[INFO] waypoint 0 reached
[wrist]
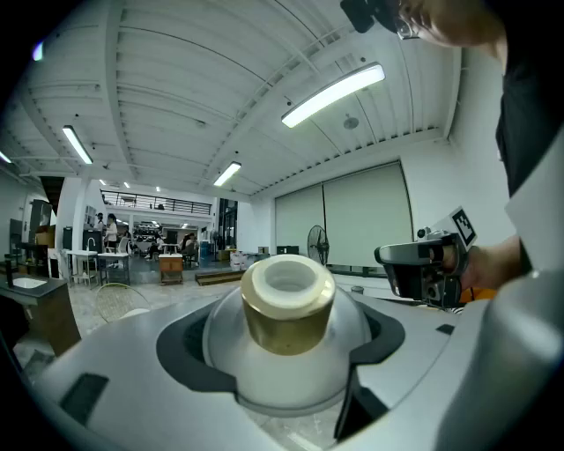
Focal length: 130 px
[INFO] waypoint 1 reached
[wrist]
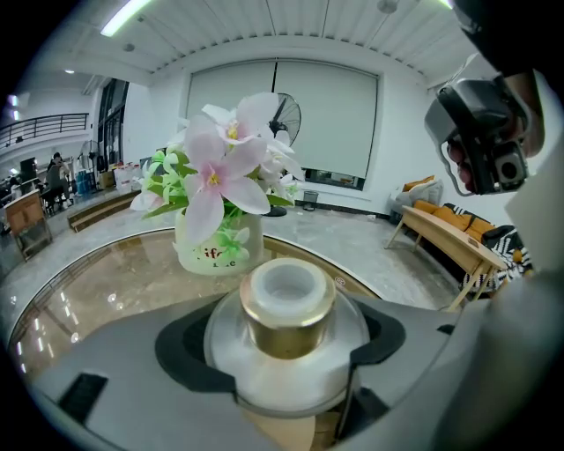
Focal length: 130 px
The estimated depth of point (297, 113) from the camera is 1.1 m.
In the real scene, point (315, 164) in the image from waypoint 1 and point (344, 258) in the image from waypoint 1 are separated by 1.7 m, point to point.
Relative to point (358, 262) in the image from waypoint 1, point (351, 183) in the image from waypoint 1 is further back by 1.2 m.
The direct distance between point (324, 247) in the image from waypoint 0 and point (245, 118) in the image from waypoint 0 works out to 2.4 m.
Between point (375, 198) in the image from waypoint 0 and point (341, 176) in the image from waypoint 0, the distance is 0.9 m.
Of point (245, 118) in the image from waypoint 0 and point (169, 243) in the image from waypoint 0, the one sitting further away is point (169, 243) in the image from waypoint 0.
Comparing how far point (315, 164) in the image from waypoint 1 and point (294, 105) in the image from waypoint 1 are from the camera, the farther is point (315, 164) in the image from waypoint 1.
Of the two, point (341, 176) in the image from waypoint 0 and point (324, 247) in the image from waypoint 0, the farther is point (341, 176) in the image from waypoint 0.
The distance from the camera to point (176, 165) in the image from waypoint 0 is 2.5 m.
